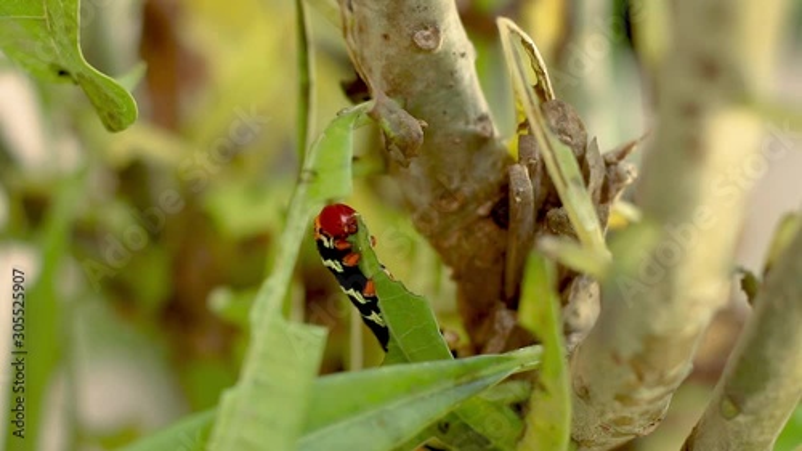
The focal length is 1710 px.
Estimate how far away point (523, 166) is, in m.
0.594
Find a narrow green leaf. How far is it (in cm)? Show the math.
Location: (278, 336)
Edges: (252, 448), (342, 114)
Size in pixels = √((342 − 252)² + (448 − 114)²) = 346 px
Actual size ≈ 10.1 cm
Distance = focal length × actual size / size in pixels = 1710 × 10.1 / 346 = 49.9 cm
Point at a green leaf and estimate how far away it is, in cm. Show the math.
Location: (549, 140)
Edges: (504, 18), (600, 259)
Size in pixels = √((600 − 504)² + (259 − 18)²) = 259 px
Actual size ≈ 8.1 cm
Distance = focal length × actual size / size in pixels = 1710 × 8.1 / 259 = 53.5 cm
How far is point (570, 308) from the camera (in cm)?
60.0
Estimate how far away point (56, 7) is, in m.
0.585
